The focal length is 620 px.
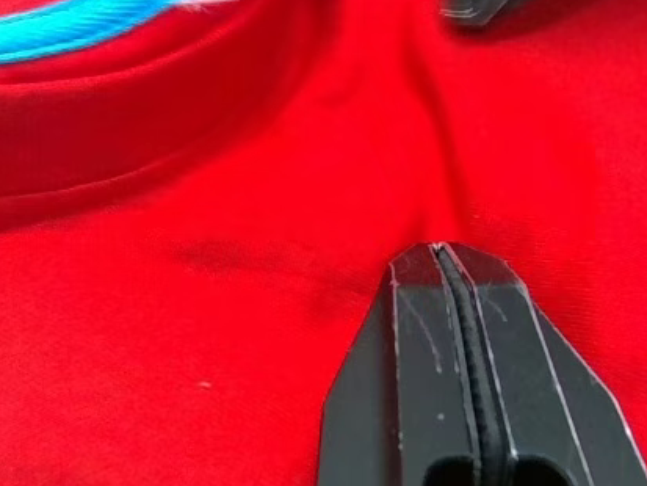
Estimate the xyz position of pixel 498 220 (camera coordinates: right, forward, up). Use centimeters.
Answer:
(2.7, 9.5, 0.4)

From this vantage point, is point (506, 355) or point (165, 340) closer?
point (506, 355)

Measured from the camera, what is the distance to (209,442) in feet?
0.264

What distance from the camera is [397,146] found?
0.354ft

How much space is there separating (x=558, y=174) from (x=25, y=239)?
0.085 meters

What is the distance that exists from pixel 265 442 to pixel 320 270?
2.8 centimetres

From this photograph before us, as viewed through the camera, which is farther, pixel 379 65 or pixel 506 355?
pixel 379 65

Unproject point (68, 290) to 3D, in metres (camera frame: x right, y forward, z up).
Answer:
(-0.038, 0.096, -0.007)

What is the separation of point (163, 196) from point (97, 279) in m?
0.017

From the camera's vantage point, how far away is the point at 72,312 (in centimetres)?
9.4

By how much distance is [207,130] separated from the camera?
0.108m

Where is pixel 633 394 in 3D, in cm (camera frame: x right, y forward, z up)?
(4.1, 7.9, -2.0)

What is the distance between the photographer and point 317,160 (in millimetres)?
108

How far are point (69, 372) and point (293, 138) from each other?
52 mm

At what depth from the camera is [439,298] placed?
73mm

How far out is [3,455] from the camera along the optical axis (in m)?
0.081

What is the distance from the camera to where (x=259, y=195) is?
105 mm

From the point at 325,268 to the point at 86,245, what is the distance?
0.122ft

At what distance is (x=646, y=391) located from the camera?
0.080 m

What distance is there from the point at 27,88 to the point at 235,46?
0.034m
